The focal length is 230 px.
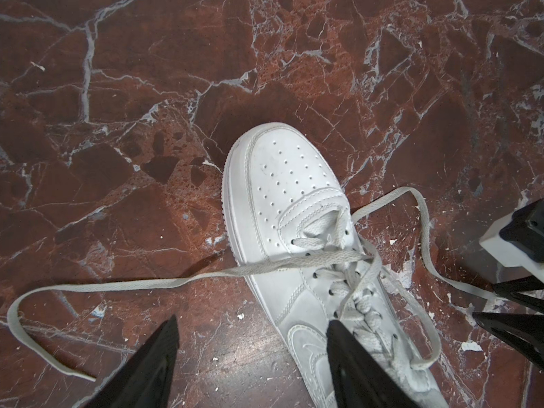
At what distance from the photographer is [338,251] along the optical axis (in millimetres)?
153

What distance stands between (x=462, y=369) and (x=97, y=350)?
14.64 inches

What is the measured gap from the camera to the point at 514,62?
29.8 centimetres

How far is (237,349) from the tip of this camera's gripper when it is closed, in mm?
144

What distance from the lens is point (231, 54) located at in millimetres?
217

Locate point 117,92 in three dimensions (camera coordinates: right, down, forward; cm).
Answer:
(-13.8, -9.3, 19.1)

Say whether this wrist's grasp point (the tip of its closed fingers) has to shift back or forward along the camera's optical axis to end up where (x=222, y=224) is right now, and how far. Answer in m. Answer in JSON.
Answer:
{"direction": "forward", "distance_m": 0.118}

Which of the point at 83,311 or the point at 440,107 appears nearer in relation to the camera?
the point at 83,311

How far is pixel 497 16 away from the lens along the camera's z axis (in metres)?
0.293

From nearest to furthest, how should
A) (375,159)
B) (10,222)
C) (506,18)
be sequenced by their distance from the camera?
(10,222) → (375,159) → (506,18)

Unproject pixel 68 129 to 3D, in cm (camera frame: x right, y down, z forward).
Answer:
(-17.6, -6.0, 18.1)

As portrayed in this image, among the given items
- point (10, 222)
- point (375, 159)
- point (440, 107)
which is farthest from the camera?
point (440, 107)

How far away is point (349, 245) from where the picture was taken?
0.160m

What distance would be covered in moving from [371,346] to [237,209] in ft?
0.398

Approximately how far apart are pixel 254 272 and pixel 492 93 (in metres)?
0.337

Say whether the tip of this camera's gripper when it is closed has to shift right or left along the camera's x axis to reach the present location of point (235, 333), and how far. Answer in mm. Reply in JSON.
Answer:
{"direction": "left", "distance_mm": 25}

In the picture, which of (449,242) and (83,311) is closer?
(83,311)

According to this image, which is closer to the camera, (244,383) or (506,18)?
(244,383)

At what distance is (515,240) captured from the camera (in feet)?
0.622

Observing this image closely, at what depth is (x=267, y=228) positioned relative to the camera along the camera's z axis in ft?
0.560

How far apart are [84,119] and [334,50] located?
0.247 metres

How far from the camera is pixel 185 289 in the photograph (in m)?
0.203

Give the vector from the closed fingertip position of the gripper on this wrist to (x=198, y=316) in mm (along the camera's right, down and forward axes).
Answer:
(-59, 46, 111)

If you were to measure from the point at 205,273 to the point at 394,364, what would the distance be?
0.143 metres

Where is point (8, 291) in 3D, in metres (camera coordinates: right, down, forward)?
(-0.217, 0.067, 0.169)

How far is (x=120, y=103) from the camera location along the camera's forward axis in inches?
7.55

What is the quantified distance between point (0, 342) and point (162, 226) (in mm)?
153
